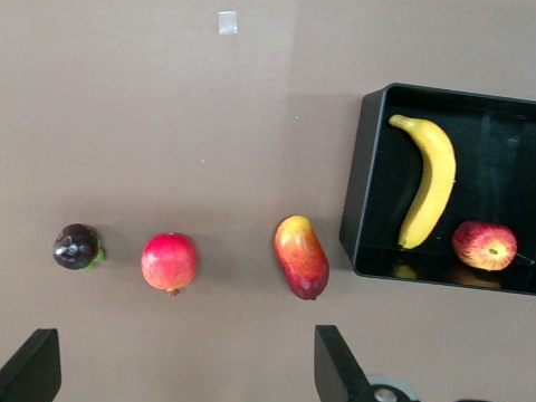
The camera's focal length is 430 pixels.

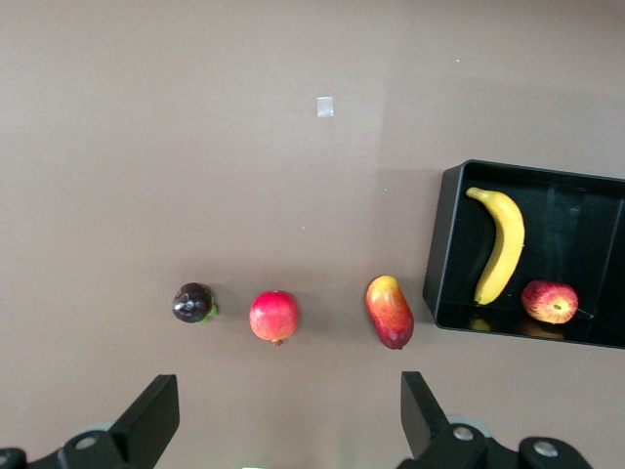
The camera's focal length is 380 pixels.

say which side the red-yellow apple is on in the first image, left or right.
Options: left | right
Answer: right
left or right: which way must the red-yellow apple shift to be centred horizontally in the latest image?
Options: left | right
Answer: left
